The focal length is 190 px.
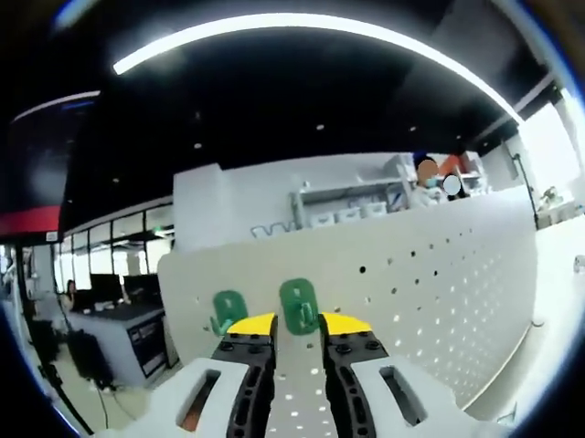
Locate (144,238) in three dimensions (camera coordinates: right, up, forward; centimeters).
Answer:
(-281.7, -28.9, 283.6)

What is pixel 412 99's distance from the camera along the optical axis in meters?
1.90

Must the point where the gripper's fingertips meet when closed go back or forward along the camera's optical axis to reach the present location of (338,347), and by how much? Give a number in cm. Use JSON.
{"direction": "back", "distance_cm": 5.6}

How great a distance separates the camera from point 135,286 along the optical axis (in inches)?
82.89

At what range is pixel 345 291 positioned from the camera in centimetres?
13.6

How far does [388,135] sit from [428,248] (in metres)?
3.22

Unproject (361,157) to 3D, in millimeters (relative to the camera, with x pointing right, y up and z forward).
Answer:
(1104, 1096, 2966)

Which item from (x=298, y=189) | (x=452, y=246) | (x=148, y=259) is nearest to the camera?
(x=452, y=246)

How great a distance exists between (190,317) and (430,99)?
3.28 metres

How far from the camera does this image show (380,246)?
0.14 m

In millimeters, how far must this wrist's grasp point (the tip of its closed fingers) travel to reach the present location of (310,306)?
17

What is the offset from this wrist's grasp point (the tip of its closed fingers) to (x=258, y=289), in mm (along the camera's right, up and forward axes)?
(-24, 3, 8)

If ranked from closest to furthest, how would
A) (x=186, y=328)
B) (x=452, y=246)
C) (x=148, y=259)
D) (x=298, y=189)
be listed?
(x=186, y=328)
(x=452, y=246)
(x=298, y=189)
(x=148, y=259)

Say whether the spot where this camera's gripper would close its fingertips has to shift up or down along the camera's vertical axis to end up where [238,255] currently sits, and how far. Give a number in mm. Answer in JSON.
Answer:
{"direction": "up", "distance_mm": 27}

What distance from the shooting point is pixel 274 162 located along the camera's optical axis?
2813 millimetres

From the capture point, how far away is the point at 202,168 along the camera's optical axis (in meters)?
2.49

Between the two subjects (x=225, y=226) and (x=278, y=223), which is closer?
(x=225, y=226)

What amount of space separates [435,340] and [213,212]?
8.462 feet

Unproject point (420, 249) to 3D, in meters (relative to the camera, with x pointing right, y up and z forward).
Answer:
(0.113, -0.024, 0.146)

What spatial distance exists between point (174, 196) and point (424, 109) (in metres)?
3.94

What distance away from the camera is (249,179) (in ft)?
8.96

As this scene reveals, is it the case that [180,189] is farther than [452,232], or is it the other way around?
[180,189]

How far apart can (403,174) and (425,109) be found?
4.022 ft

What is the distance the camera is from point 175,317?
123 mm

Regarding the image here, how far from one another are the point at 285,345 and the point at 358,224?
0.358 feet

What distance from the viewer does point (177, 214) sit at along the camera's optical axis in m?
2.31

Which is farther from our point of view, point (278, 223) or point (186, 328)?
point (278, 223)
